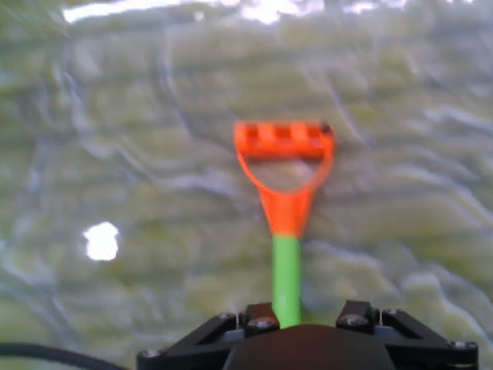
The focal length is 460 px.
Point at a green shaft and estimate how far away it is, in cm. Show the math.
Pixel: (287, 243)
Edge pixels: (273, 281), (299, 281)
Size in the image = 299 - 273 = 26 px
Physical size ≈ 2.0 cm
Distance = focal length × physical size / size in the image = 460 × 2.0 / 26 = 35.4 cm
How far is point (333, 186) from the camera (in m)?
0.38
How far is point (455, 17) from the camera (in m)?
0.38
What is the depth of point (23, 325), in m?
0.38
